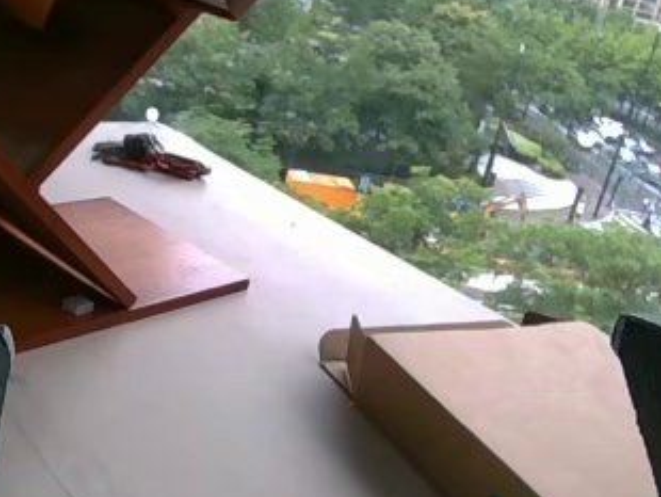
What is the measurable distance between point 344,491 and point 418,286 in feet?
0.945

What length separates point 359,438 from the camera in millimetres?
426

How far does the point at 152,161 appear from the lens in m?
0.765

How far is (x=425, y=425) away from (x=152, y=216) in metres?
0.341

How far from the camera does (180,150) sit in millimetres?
813

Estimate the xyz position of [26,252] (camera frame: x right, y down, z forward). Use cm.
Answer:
(-19.0, 0.3, 51.2)

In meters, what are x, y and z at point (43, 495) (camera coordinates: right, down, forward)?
(-0.114, 0.098, 0.325)

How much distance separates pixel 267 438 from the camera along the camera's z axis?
0.407 metres

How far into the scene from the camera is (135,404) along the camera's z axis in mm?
405

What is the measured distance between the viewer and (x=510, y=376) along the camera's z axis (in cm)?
43.3

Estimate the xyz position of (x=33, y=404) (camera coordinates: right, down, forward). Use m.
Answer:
(-0.139, 0.073, 0.382)

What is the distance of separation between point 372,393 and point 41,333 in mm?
175

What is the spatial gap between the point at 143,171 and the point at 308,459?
1.405 ft

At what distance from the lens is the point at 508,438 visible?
0.376 meters

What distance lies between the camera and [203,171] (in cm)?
77.3

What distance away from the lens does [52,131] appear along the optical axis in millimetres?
398
